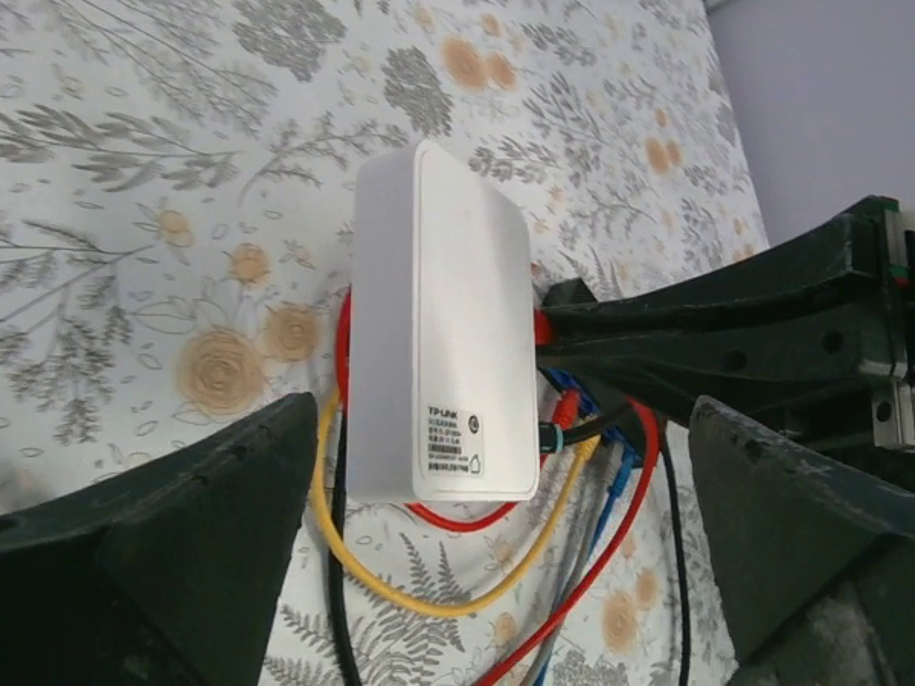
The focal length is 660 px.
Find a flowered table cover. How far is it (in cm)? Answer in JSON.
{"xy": [128, 107], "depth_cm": 29.2}
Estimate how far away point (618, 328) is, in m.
0.246
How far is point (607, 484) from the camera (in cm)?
48.2
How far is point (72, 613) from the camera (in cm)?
6.6
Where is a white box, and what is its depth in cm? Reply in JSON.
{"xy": [443, 438], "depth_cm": 17.4}
